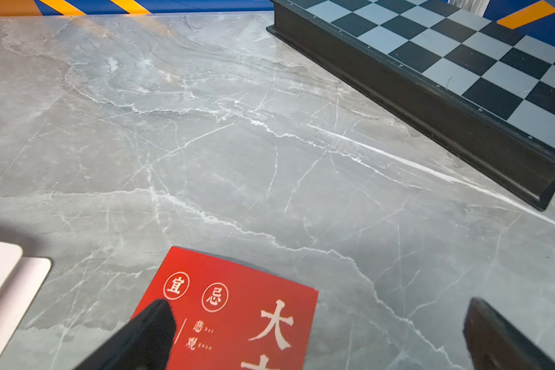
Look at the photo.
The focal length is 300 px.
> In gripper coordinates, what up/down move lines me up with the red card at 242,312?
down 5.8 centimeters
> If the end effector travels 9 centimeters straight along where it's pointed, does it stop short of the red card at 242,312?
nope
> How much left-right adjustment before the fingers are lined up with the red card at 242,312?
left 4.1 centimeters
